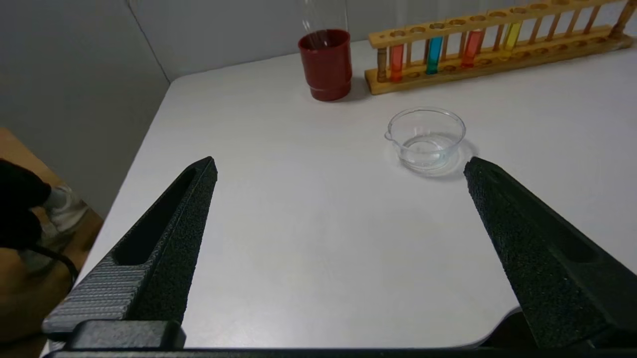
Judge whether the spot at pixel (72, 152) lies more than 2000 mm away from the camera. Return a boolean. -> false
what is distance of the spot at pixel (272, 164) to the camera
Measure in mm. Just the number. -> 434
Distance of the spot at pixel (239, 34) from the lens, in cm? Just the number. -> 65.2
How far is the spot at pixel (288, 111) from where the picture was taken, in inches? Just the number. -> 20.4
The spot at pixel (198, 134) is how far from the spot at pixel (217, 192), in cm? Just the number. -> 14.8
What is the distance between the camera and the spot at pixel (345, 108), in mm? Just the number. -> 499
